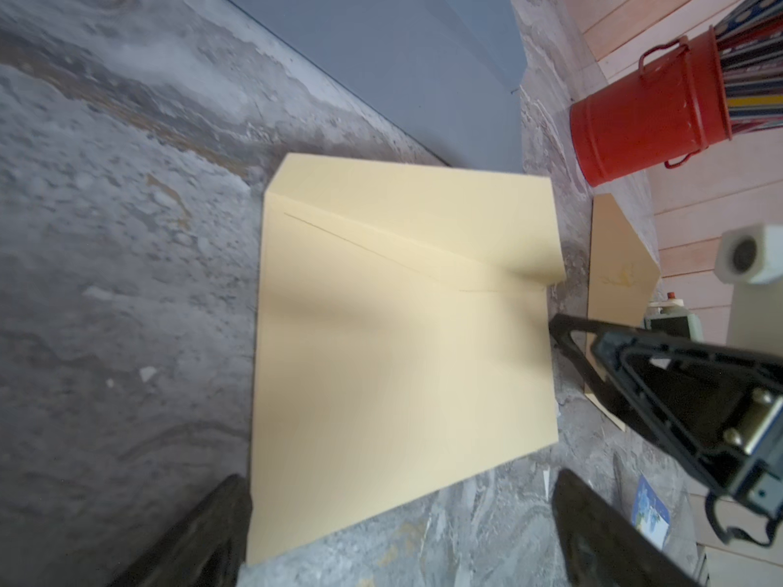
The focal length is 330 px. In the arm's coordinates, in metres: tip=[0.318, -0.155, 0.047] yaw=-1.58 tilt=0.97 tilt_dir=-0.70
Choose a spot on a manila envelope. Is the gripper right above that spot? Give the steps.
Manila envelope: at (622, 267)
Where the gripper would land: (338, 465)
Offset right in the image ~ 0.291 m
Offset up in the image ~ 0.126 m
Image right, in the arm's axes = (cos(yaw), sin(yaw)) = (cos(-1.58), sin(-1.58)) = (-0.009, -1.000)
Image up, in the arm's axes = (-sin(yaw), cos(yaw)) = (1.000, -0.009)
Move = offset right * image right + offset up * image up = 0.291 * (-0.009, -1.000) + 0.126 * (1.000, -0.009) = (0.123, -0.292) m
Goal = tip + move = (0.318, -0.155) + (0.123, -0.292) = (0.441, -0.447) m
Length of the move = sqrt(0.123**2 + (-0.292)**2) = 0.317 m
Lined up (within 0.02 m)? 0.317 >= 0.02, so no
